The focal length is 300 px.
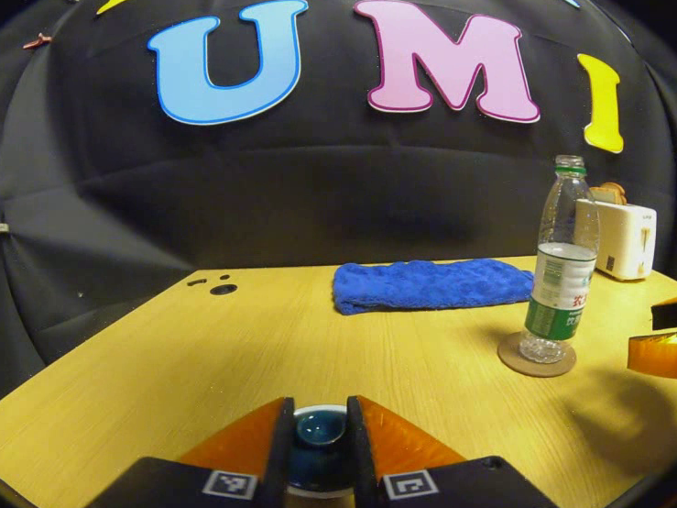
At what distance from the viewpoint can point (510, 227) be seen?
0.54 metres

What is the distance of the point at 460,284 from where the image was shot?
1.380 feet

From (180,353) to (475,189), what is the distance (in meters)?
0.58

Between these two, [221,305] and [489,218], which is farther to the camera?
[489,218]

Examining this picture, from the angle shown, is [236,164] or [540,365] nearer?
[540,365]

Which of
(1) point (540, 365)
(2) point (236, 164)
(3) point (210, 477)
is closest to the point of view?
(3) point (210, 477)

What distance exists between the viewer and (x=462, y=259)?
1.924 ft

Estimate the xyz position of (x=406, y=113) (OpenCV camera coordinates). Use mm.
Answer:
(122, -277, 448)

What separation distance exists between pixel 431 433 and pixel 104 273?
751 mm

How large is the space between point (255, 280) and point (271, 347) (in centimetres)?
28.4

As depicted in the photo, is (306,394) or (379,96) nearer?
(306,394)

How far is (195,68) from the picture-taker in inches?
15.53

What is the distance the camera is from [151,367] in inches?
10.52

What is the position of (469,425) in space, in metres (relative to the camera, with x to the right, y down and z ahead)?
(0.107, 0.148, 0.176)

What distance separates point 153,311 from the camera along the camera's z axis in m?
0.44

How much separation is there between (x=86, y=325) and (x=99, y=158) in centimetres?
47.0

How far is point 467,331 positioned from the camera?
0.32m

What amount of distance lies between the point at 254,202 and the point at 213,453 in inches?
20.40

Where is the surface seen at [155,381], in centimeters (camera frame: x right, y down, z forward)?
(-19.4, 15.3, 24.1)

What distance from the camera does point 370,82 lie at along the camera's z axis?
425 millimetres

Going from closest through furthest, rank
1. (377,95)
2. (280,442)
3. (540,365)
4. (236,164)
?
(280,442) → (540,365) → (377,95) → (236,164)

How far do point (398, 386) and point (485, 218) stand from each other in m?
0.44

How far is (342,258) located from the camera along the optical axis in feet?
1.96
